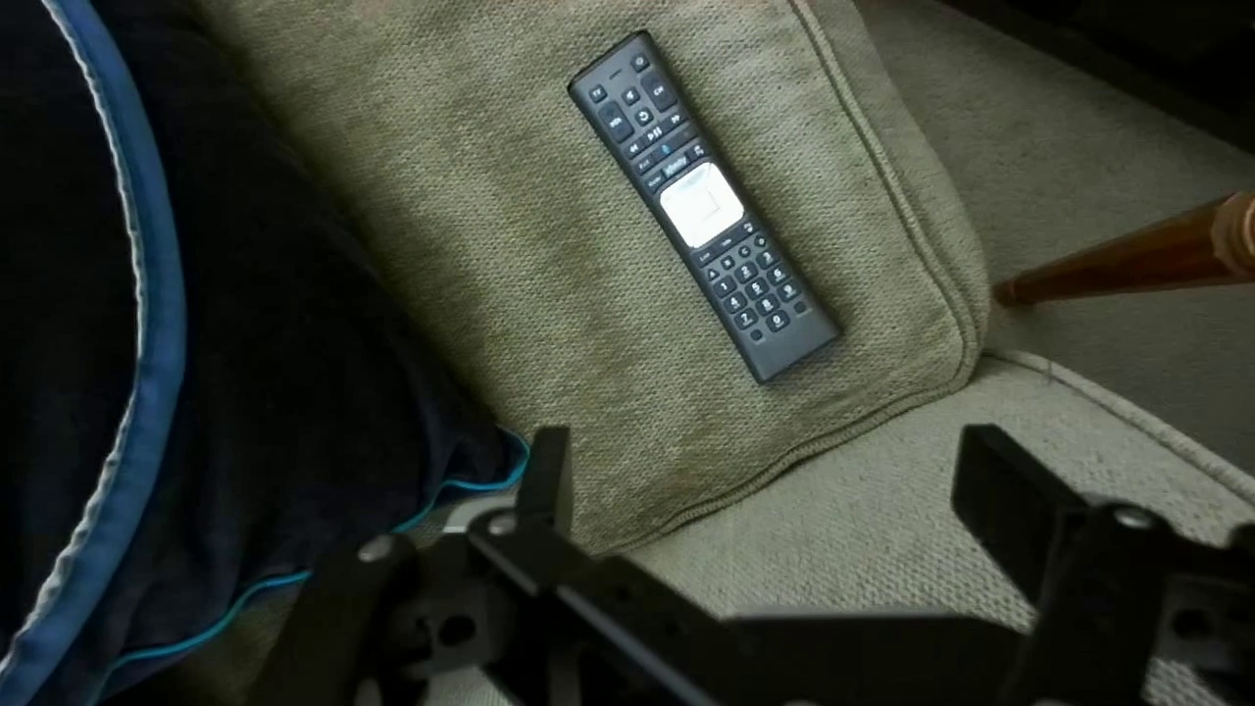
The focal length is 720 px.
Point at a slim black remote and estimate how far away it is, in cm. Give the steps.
Location: (701, 207)
Opposite edges: (604, 56), (799, 359)
Size in pixels = sqrt((799 - 604)^2 + (359 - 56)^2) = 360 px
Actual size: about 18.4 cm
Depth = focal length * actual size / size in pixels = 720 * 18.4 / 360 = 36.8 cm
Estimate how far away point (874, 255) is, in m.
0.37
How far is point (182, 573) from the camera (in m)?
0.28
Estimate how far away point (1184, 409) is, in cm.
76.8
